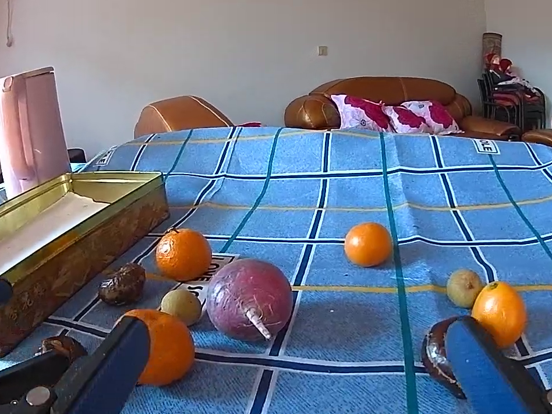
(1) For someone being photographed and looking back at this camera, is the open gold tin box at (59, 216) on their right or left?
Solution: Right
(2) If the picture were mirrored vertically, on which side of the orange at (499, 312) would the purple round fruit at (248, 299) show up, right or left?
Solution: Left
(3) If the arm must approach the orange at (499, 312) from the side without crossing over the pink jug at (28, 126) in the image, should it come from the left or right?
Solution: Right
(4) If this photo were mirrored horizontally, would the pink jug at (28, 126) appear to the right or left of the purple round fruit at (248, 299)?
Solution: Right
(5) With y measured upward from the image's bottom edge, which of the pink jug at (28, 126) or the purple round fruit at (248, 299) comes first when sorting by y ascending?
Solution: The purple round fruit
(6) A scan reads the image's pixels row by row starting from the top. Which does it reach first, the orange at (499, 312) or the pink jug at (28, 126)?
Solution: The pink jug
